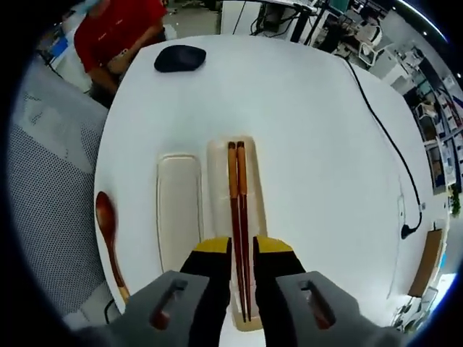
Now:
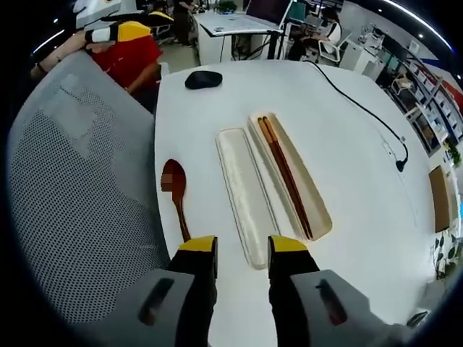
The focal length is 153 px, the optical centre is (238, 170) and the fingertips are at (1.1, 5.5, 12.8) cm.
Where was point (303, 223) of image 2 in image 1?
[243, 304]
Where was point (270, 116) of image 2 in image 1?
[249, 144]
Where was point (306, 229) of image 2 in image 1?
[245, 311]
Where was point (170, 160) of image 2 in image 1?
[101, 193]
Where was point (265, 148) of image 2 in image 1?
[223, 202]
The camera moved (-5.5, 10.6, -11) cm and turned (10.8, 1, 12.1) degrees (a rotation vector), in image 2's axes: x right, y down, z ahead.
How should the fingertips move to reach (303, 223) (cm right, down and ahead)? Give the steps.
Match in image 1: (243, 304)
Lens distortion: too large to triangulate
Depth by eye ≈ 20.4 cm
Right of the camera ≈ 9.7 cm
Down from the camera ≈ 8.0 cm
From the fingertips = (right, down, depth) − fingertips = (9.7, 8.0, 20.4) − (1.1, 5.5, 12.8) = (8.6, 2.5, 7.6) cm
Between the fingers? no
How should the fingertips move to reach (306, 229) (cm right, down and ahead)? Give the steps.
Match in image 1: (245, 311)
Lens distortion: too large to triangulate
Depth by eye ≈ 19.9 cm
Right of the camera ≈ 10.1 cm
Down from the camera ≈ 8.8 cm
From the fingertips = (right, down, depth) − fingertips = (10.1, 8.8, 19.9) − (1.1, 5.5, 12.8) = (9.0, 3.3, 7.1) cm
Between the fingers? no
